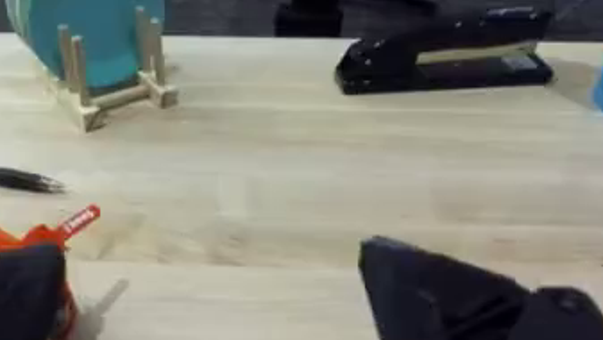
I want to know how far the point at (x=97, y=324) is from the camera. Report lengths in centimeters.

roughly 35.2 cm

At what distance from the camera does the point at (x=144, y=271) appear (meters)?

roughly 0.387 m

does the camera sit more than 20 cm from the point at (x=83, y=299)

yep

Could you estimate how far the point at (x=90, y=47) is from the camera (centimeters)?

roughly 51.8 cm

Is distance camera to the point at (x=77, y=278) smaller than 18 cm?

nope

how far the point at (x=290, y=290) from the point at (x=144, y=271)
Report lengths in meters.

roughly 0.090 m

